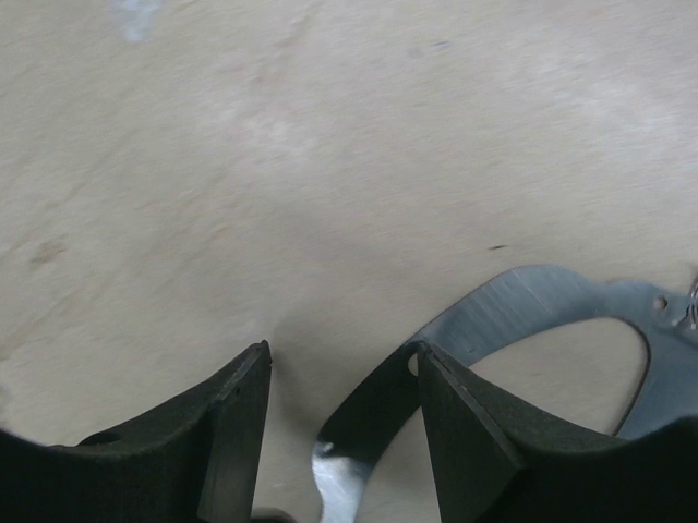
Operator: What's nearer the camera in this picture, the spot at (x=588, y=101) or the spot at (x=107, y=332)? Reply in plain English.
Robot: The closer one is the spot at (x=588, y=101).
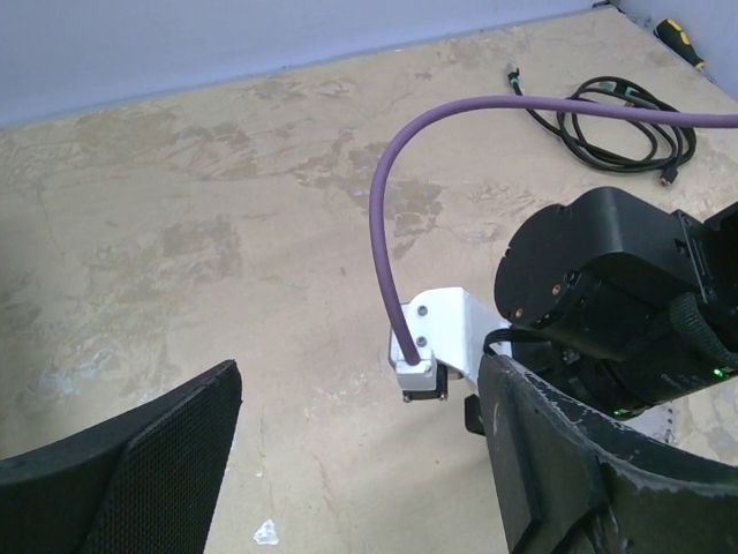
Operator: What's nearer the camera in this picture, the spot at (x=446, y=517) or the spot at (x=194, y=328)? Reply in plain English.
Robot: The closer one is the spot at (x=446, y=517).
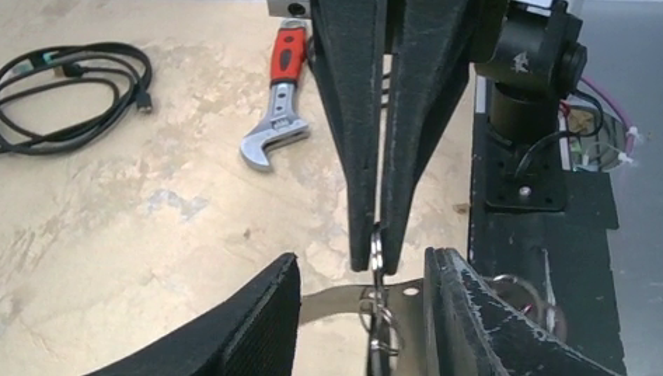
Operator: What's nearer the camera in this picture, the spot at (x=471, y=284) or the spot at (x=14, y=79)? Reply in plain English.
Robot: The closer one is the spot at (x=471, y=284).
